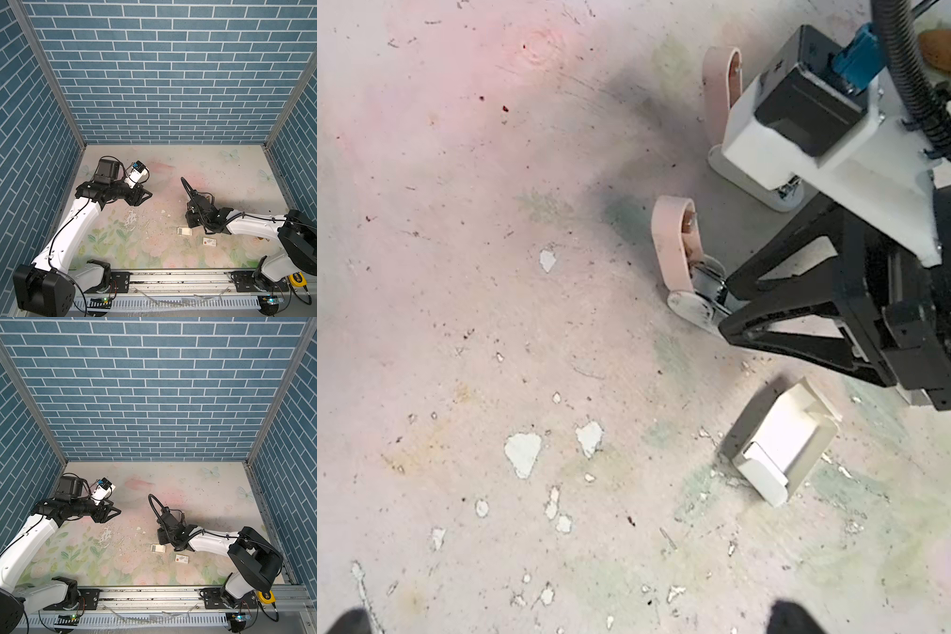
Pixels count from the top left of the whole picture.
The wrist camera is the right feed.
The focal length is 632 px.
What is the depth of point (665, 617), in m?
0.304
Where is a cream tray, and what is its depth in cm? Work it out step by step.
Position in the image: (778, 438)
Edge pixels: (760, 418), (815, 467)
Span in the image = √((815 − 760)² + (467 − 418)²) = 74 px
Physical span ≈ 3.8 cm
Distance from the camera = focal length × physical span ÷ span in the image = 632 × 3.8 ÷ 74 = 32.5 cm
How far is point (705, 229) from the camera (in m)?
0.388
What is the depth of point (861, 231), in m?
0.258
